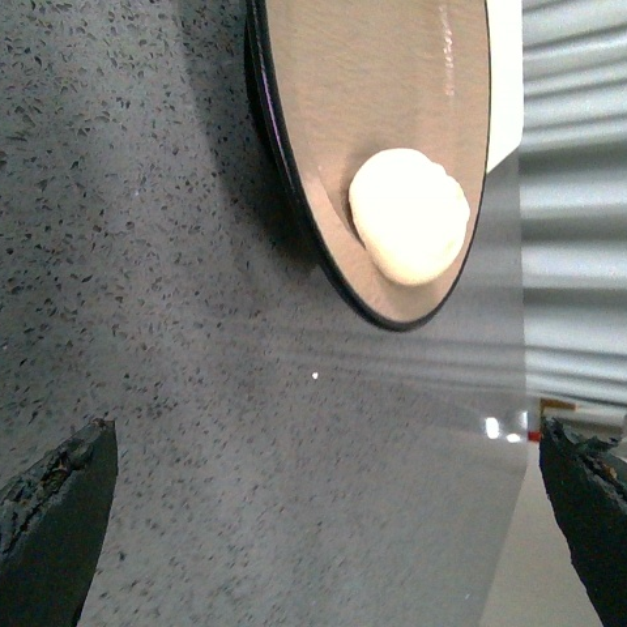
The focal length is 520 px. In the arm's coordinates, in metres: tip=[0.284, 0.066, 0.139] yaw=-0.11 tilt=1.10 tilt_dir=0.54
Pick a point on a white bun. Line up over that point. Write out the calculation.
White bun: pixel (409, 216)
Spot straight below the gripper: (60, 404)
Offset right in the image: about 0.101 m
Offset up in the image: about 0.067 m
Image right, in the arm's axes = (cos(yaw), sin(yaw)) = (cos(-0.11), sin(-0.11)) = (0.994, -0.110)
Image up, in the arm's axes = (-sin(yaw), cos(yaw)) = (0.110, 0.994)
Move = offset right * image right + offset up * image up = 0.101 * (0.994, -0.110) + 0.067 * (0.110, 0.994) = (0.108, 0.055) m
Target = tip + move = (0.284, 0.066) + (0.108, 0.055) = (0.392, 0.121) m
Length of the move = sqrt(0.108^2 + 0.055^2) = 0.121 m
Lined up before the move (within 0.02 m)? 0.121 >= 0.02, so no
